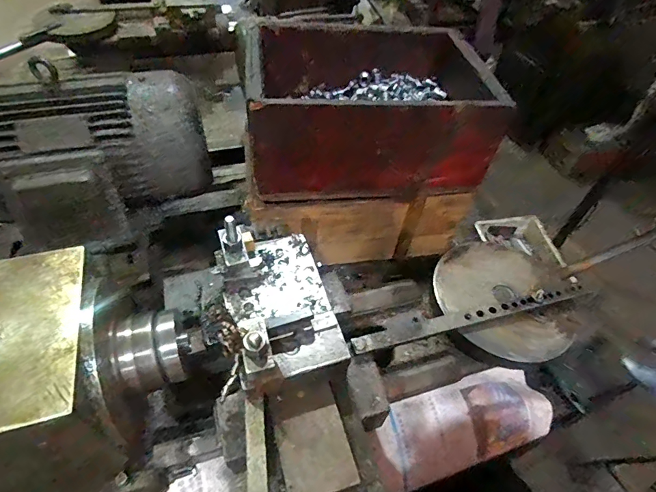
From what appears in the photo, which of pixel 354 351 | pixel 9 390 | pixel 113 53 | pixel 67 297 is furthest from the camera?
pixel 113 53

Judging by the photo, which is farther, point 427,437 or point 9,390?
point 427,437

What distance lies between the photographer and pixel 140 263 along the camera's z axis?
613mm

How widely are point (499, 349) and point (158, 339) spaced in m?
0.384

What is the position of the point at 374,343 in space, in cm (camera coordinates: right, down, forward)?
(5.5, 11.5, 47.8)

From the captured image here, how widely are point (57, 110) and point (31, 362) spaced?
0.378 metres

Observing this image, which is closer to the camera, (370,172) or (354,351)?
(354,351)

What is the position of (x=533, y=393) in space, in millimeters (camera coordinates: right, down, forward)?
(291, 209, 576)

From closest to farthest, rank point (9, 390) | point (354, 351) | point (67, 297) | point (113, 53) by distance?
point (9, 390)
point (67, 297)
point (354, 351)
point (113, 53)

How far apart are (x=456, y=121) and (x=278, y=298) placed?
1.059ft

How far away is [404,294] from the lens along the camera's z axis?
570mm

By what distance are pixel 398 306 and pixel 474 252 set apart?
0.136m

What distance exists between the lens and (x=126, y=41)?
3.666ft

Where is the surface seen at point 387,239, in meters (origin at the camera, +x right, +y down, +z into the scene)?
(0.104, -0.011, 0.706)

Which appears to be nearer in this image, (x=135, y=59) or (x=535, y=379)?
(x=535, y=379)

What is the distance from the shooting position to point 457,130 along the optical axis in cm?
54.7

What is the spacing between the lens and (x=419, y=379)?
0.486 metres

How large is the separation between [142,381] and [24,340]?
95 mm

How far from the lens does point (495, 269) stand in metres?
0.576

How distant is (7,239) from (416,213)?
0.610m

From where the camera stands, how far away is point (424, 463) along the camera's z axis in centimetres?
52.4

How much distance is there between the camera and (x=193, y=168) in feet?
1.974

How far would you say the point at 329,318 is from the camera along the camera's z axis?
44.5cm
